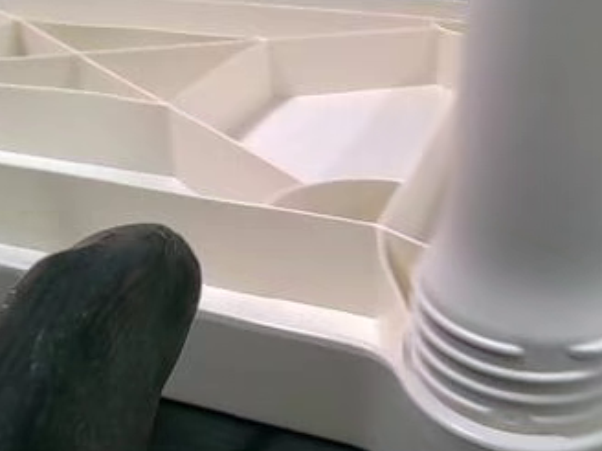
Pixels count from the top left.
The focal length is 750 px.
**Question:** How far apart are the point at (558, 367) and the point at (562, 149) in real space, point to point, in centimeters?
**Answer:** approximately 4.5 centimeters

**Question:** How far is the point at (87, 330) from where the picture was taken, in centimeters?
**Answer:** approximately 7.0 centimeters

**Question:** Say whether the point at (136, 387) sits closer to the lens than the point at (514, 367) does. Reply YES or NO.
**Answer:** YES

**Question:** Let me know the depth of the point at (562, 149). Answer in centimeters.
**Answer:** approximately 12.9 centimeters

